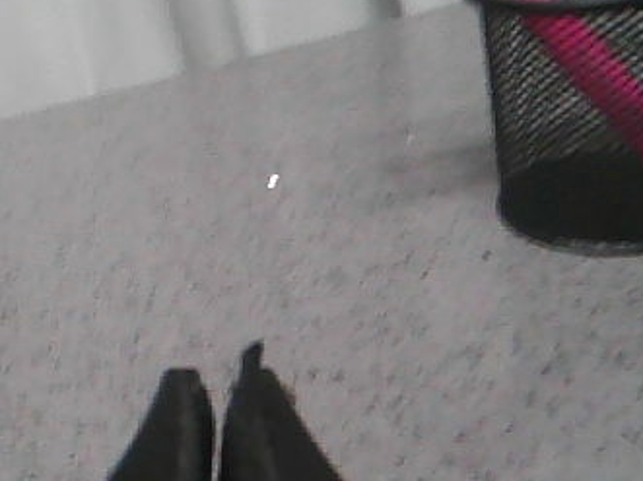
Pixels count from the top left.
### What's the distance to the spot at pixel (100, 274) from the camera position? Answer in centimetres. Answer in a sentence.
The camera sees the spot at pixel (100, 274) at a depth of 39.7 cm.

### Of the spot at pixel (340, 163) and the spot at pixel (253, 284), which has the smaller depth? Answer in a sentence.
From the camera's viewpoint, the closer of the spot at pixel (340, 163) and the spot at pixel (253, 284) is the spot at pixel (253, 284).

### What distance separates the spot at pixel (121, 72) from the camera? Answer in centimetres. Answer in a sentence.
The camera sees the spot at pixel (121, 72) at a depth of 59.8 cm.

